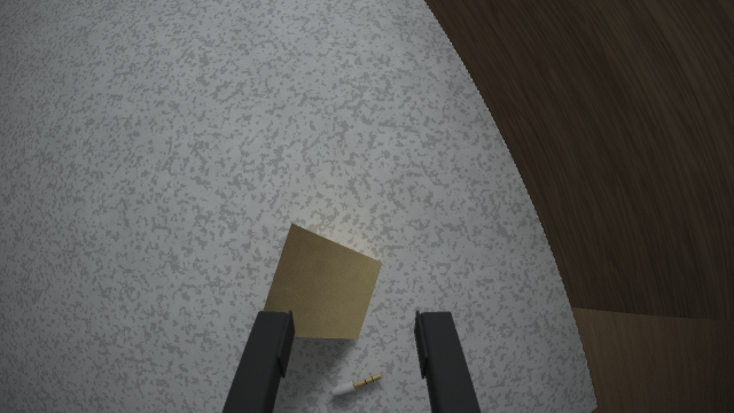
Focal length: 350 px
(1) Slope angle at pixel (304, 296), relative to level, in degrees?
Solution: 53
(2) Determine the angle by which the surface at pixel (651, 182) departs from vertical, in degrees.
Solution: 0
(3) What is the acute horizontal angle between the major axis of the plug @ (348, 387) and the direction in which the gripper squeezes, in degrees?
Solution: 20
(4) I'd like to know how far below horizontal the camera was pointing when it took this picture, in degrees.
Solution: 78
